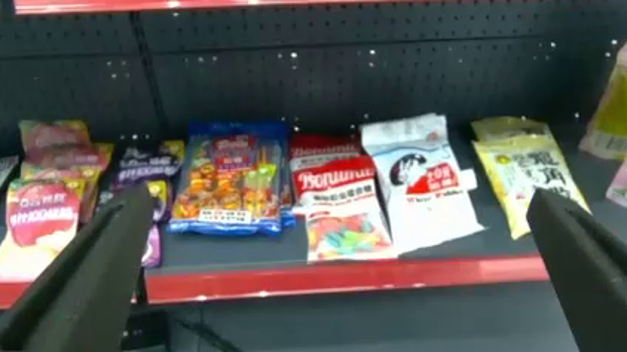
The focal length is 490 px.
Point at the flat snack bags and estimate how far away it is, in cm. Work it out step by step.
Pixel: (234, 193)
Endpoints: (179, 178), (288, 178)
Size in the image = 288 - 179 = 109 px
Actual size ~ 16.4 cm
Distance from the camera = focal length * actual size / size in the image = 490 * 16.4 / 109 = 73.7 cm
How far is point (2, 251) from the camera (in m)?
0.667
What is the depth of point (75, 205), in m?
0.691
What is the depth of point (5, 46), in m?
0.700
